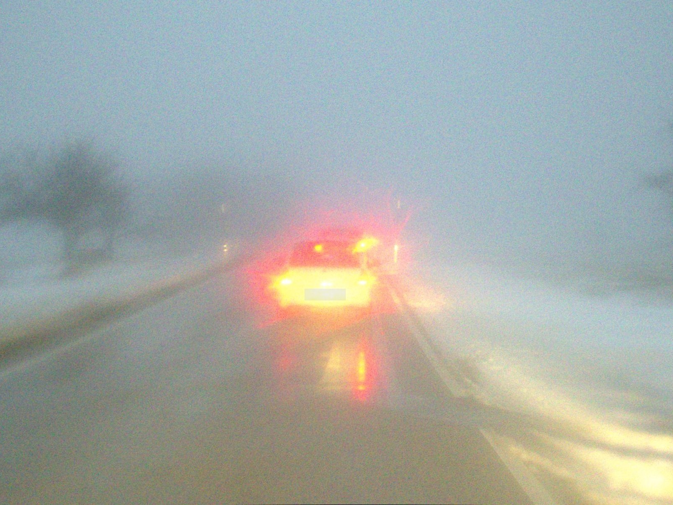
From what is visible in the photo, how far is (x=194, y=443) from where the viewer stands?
33.3 feet

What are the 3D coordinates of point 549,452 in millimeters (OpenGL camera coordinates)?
(1451, -1352, -9794)

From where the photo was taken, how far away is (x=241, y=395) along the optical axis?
43.8ft

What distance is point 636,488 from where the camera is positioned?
8.40 m

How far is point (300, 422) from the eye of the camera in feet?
37.4

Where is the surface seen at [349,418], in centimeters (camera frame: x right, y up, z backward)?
(11, -134, -1177)

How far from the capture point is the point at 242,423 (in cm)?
1125

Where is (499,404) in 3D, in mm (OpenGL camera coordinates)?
(1472, -1362, -13023)

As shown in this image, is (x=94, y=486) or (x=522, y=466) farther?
(x=522, y=466)

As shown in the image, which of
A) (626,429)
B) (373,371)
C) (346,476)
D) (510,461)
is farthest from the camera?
(373,371)

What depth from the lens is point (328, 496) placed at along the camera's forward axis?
27.0 ft

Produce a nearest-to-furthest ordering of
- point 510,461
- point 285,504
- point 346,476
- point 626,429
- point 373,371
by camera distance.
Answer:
point 285,504, point 346,476, point 510,461, point 626,429, point 373,371

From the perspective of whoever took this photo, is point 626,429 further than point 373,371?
No

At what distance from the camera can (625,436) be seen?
10.2 metres

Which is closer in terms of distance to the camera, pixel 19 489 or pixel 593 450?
pixel 19 489

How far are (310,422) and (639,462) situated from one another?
3.31 meters

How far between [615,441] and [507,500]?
7.39 ft

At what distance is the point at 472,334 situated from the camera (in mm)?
21665

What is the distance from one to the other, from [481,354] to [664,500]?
9.98m

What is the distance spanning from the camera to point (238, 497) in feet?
26.6

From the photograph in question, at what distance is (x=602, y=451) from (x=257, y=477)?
7.62 ft

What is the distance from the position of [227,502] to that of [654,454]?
107 inches

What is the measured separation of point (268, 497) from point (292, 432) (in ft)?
8.79
